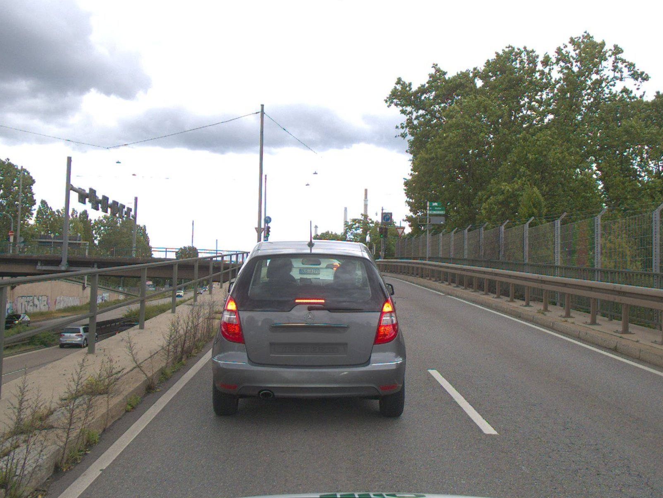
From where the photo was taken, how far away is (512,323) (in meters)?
14.1

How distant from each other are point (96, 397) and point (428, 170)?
1260 inches

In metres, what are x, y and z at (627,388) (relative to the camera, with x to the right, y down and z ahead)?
(3.36, 1.51, 7.58)

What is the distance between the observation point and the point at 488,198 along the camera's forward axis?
110 ft

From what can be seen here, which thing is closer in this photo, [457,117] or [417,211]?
[457,117]

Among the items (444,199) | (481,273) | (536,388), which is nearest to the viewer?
(536,388)

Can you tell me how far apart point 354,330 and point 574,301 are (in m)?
11.5

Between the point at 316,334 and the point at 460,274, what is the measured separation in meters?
22.1

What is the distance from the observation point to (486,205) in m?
31.7

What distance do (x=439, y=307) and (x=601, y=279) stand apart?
4.25 m

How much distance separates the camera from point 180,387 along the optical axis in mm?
7274

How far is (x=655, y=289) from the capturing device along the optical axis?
12.0 meters

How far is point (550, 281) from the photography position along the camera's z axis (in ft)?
50.4

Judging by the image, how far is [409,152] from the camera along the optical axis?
143 ft

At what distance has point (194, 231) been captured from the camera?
55.9 m

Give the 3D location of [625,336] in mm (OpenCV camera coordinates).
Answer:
(4836, 1368, 10956)

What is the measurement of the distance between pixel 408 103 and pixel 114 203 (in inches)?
1432

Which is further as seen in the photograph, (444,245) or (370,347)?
(444,245)

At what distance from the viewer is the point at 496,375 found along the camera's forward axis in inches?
324

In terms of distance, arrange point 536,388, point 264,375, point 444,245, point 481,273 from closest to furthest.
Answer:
point 264,375 < point 536,388 < point 481,273 < point 444,245

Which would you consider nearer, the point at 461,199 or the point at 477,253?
the point at 477,253

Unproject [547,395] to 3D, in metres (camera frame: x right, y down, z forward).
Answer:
(2.33, 1.51, 7.20)

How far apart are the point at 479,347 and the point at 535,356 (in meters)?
0.98
